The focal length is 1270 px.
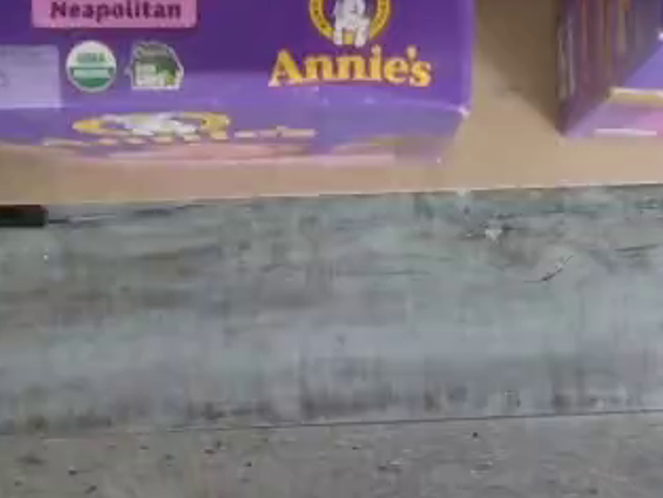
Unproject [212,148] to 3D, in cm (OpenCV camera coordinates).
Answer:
(-3.1, -2.6, 33.0)

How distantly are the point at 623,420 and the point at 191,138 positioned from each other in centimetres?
26.6

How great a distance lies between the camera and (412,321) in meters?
0.512

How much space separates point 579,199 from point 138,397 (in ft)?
0.641

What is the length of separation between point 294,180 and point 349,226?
0.077m

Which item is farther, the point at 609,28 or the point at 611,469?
the point at 611,469

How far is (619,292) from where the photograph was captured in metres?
0.506

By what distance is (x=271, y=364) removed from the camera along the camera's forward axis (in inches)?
20.33

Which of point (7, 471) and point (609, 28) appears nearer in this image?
point (609, 28)

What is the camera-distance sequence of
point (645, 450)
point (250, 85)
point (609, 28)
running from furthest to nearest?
point (645, 450), point (609, 28), point (250, 85)

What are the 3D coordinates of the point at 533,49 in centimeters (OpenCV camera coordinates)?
(7.1, -7.0, 44.2)

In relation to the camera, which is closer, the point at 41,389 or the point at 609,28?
the point at 609,28

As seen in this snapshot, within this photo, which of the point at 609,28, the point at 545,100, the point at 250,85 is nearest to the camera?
the point at 250,85

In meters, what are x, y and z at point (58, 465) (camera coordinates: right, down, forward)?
(-0.110, 0.087, 0.522)

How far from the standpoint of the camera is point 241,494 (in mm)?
515

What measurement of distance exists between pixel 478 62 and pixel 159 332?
0.175m

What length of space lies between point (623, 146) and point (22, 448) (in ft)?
0.881

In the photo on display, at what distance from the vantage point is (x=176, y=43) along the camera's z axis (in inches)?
9.63

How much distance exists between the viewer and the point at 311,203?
518 millimetres

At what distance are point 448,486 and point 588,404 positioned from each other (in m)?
0.064

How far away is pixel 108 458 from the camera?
0.520 metres

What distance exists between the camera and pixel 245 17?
0.244 metres

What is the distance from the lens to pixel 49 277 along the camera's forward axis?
1.724 feet
